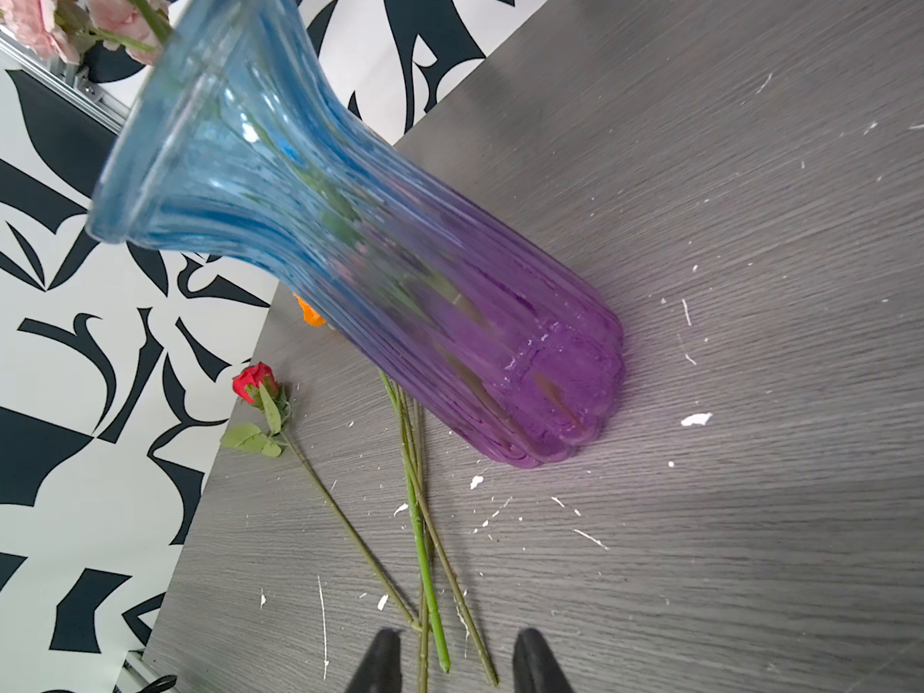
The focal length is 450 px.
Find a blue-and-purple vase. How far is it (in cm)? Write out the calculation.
Position in the image: (402, 265)
Opposite edges: (144, 85), (622, 353)
Span in pixels = √((622 − 144)² + (353 − 85)²) = 548 px
Actual span ≈ 20.5 cm
Depth = focal length × actual span / span in pixels = 450 × 20.5 / 548 = 16.8 cm
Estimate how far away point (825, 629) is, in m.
0.151
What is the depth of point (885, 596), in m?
0.145
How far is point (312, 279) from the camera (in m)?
0.166
